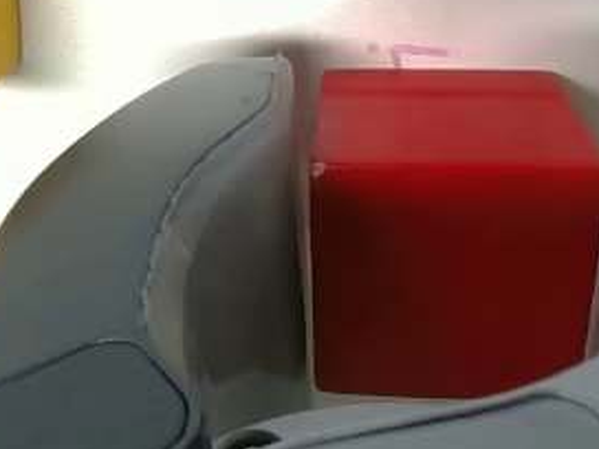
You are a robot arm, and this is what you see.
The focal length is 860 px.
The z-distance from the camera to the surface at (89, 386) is 3 inches.
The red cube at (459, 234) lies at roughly 5 inches from the camera.
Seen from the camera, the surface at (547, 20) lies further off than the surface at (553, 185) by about 1 inch.
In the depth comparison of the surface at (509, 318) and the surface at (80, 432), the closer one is the surface at (80, 432).
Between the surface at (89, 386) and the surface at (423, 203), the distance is 2 inches.
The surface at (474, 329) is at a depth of 5 inches.
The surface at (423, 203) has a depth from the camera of 5 inches.
